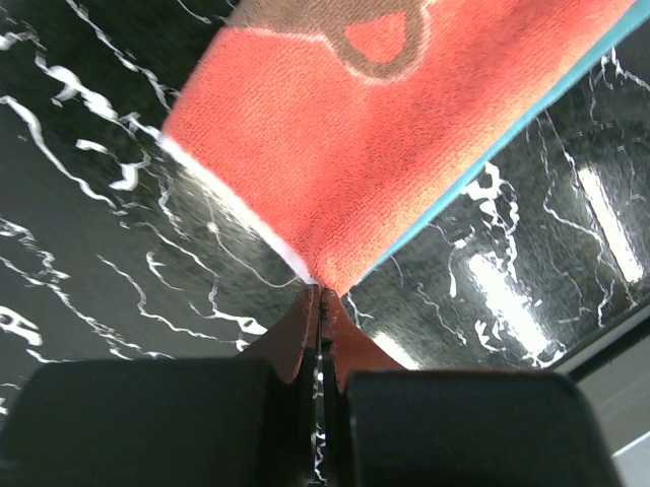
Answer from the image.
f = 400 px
Query: i need the depth for the spot at pixel (421, 124)
Use a full sentence.
Result: The range from the camera to the spot at pixel (421, 124) is 169 millimetres.
Query: Find the depth of the spot at pixel (634, 237). Use a full sentence.
Result: Looking through the camera, the spot at pixel (634, 237) is about 269 millimetres away.
Query: The spot at pixel (288, 202) is how far from the camera? Use a full sentence.
Result: Seen from the camera, the spot at pixel (288, 202) lies at a depth of 178 millimetres.
